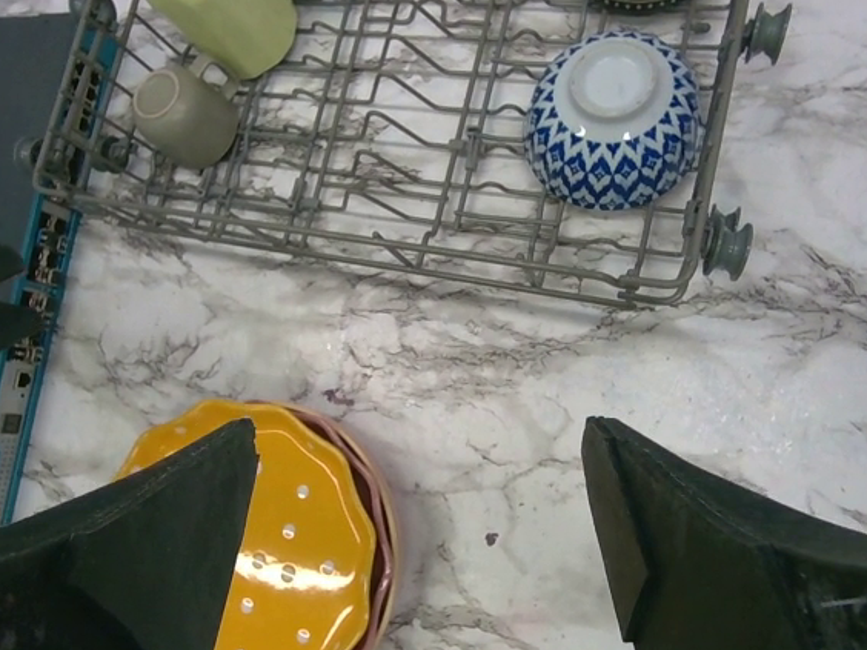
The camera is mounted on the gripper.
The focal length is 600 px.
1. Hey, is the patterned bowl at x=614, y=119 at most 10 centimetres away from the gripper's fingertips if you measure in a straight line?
no
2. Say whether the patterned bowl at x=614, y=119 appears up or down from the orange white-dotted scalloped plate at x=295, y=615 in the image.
up
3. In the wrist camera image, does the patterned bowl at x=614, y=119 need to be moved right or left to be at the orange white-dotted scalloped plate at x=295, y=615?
left
